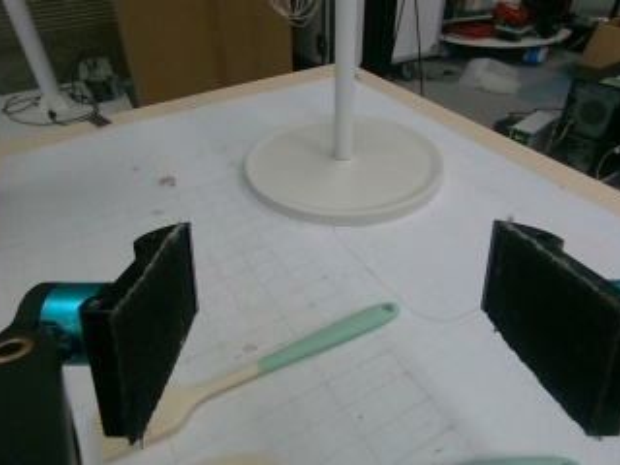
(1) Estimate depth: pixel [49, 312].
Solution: 0.072 m
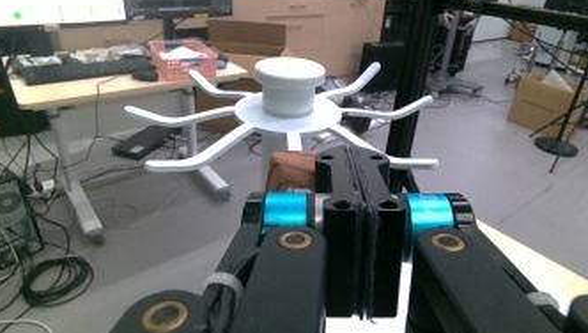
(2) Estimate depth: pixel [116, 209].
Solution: 1.769 m
